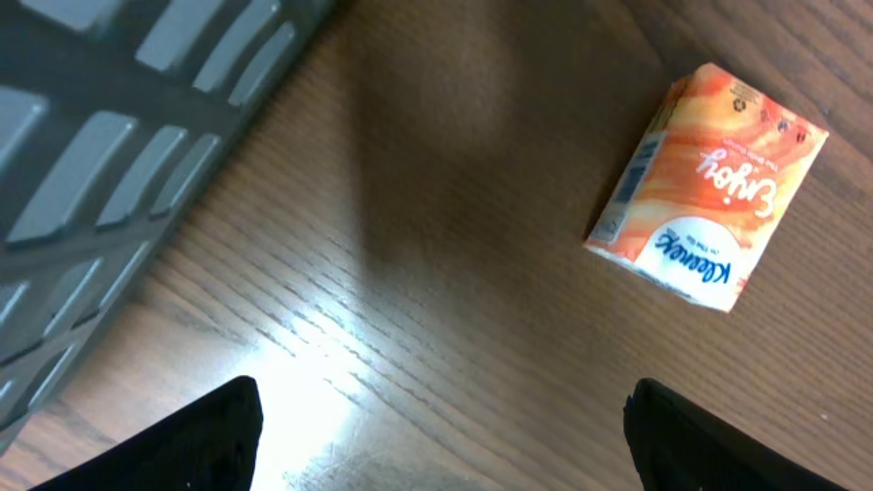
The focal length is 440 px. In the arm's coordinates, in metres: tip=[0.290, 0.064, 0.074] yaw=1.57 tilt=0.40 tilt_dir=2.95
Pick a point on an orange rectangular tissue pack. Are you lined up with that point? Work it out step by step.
Orange rectangular tissue pack: pixel (729, 149)
Going straight down, the gripper lands at: (419, 315)
Offset right in the picture ≈ 0.106 m
Offset up in the picture ≈ 0.064 m
Picture right, in the arm's axes = (cos(yaw), sin(yaw)) = (cos(1.57), sin(1.57)) = (0.001, 1.000)
Picture up, in the arm's axes = (-sin(yaw), cos(yaw)) = (-1.000, 0.001)
Move = offset right · picture right + offset up · picture up = 0.106 · (0.001, 1.000) + 0.064 · (-1.000, 0.001) = (-0.064, 0.106) m
New position = tip + move = (0.290, 0.064) + (-0.064, 0.106) = (0.226, 0.170) m
Distance to move = √((-0.064)² + 0.106²) = 0.124 m
Lined up (within 0.02 m)? 0.124 ≥ 0.02, so no
